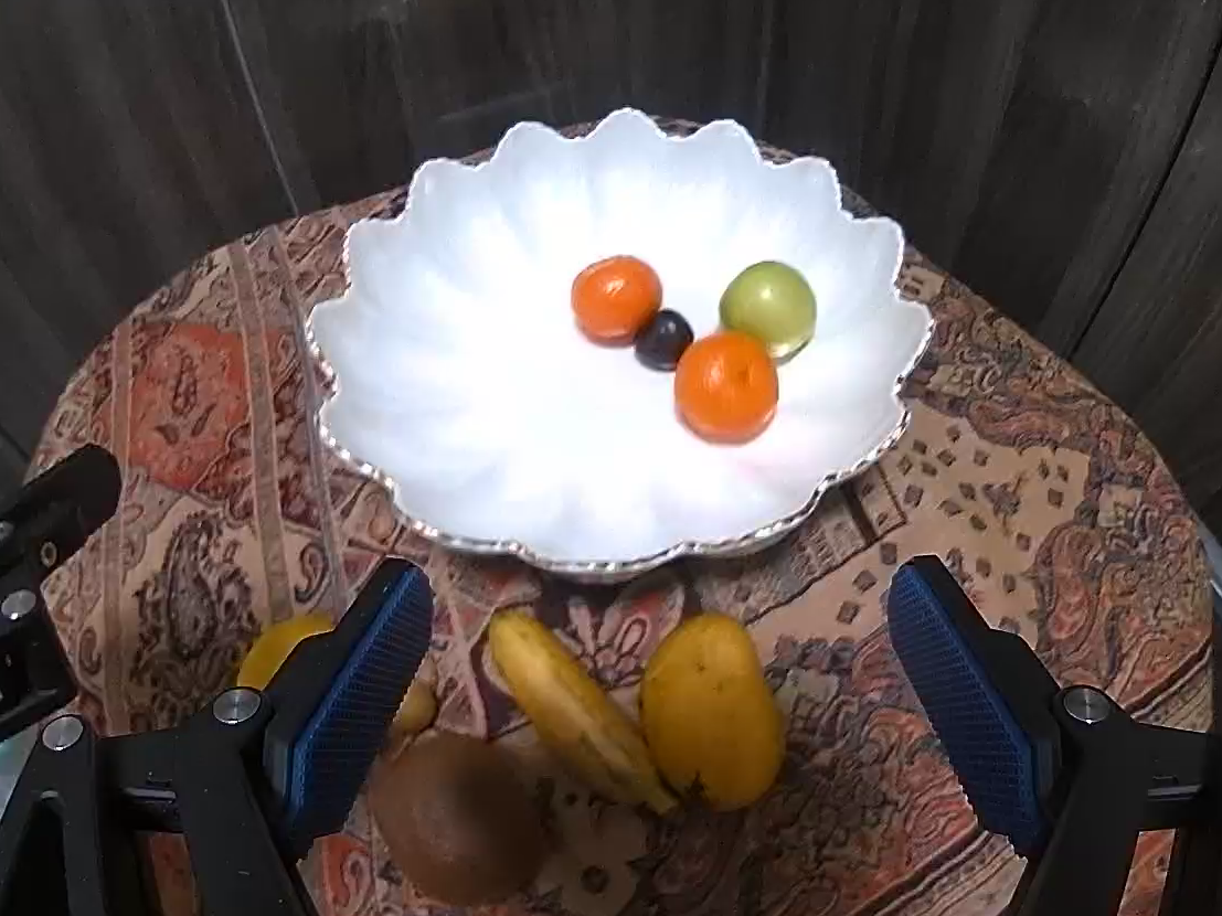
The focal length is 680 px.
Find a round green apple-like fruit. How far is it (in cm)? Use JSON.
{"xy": [766, 305], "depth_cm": 32.2}
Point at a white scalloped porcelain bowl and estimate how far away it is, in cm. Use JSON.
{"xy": [475, 380], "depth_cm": 34.0}
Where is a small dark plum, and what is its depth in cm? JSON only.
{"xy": [665, 336], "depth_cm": 33.2}
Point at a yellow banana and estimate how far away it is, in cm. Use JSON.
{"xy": [576, 711], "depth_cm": 22.2}
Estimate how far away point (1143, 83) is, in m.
0.272
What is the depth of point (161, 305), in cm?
38.9
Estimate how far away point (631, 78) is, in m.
0.553
